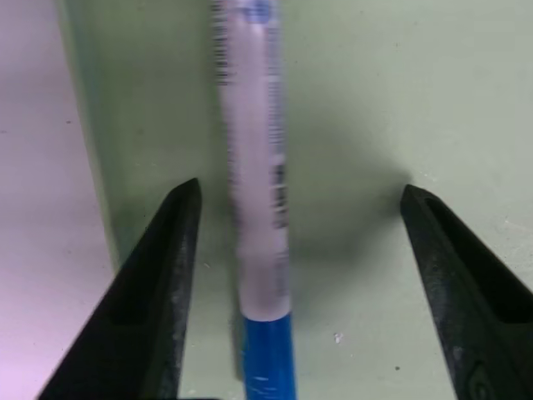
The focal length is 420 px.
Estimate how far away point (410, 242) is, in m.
0.123
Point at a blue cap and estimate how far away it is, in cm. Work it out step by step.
Position in the image: (266, 348)
Edges: (243, 369), (293, 365)
Size in the image = √((293 − 243)² + (369 − 365)²) = 50 px
True size ≈ 1.6 cm
Depth = focal length × true size / size in the image = 420 × 1.6 / 50 = 13.4 cm
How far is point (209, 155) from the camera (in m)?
0.118
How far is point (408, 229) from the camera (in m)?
0.117
